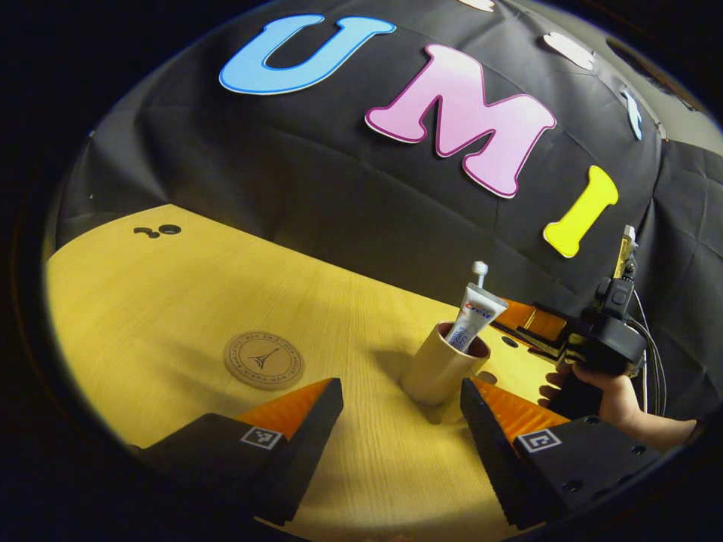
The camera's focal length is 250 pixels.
Prompt: Locate a white toothpaste with one point.
Response: (x=473, y=321)

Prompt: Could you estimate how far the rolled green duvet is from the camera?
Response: no rolled green duvet visible

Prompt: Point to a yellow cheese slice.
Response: no yellow cheese slice in view

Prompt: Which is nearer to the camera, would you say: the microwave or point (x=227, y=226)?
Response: not in the image

Prompt: Find the round coaster and give the pixel.
Response: (x=263, y=359)

